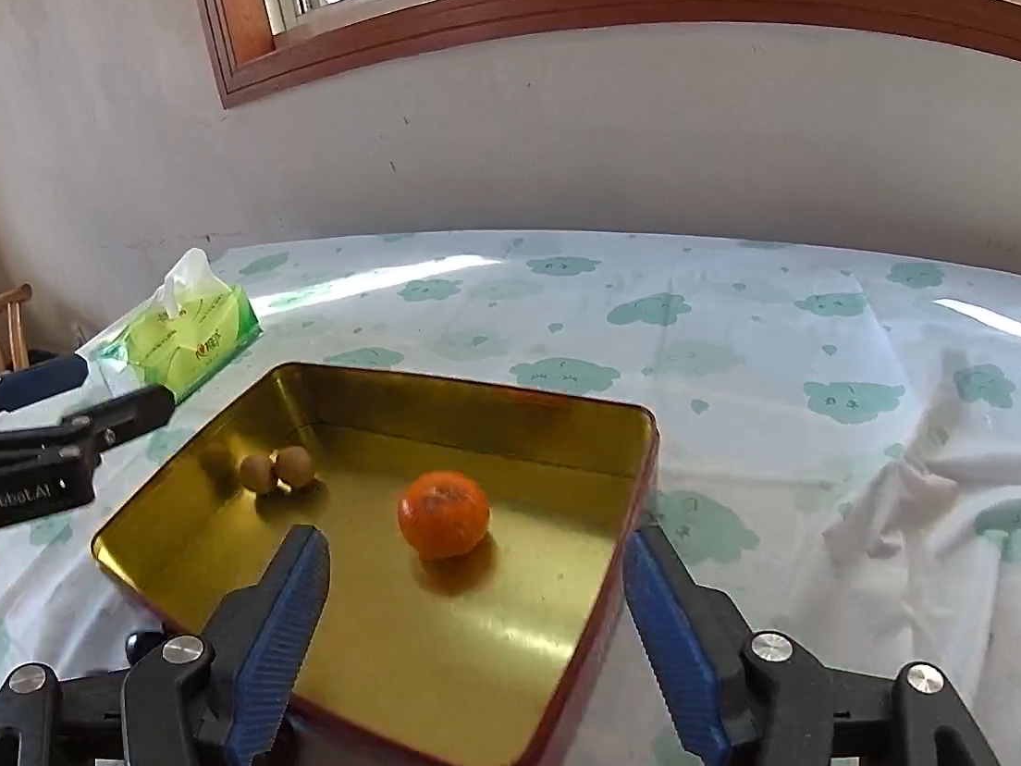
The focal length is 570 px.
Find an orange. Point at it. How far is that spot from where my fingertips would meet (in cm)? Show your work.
Where the fingertips would meet: pixel (481, 546), depth ≈ 12.9 cm
Orange: pixel (444, 509), depth ≈ 25.0 cm
Forward = object depth - fingertip depth = 25.0 - 12.9 = 12.1 cm
Right of the fingertips ≈ -1.5 cm
Down from the fingertips ≈ 1.7 cm
Straight-line distance = √(forward² + right² + down²) = √(12.1² + (-1.5)² + 1.7²) = 12.3 cm
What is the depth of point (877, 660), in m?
0.166
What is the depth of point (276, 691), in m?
0.075
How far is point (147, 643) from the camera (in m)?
0.215
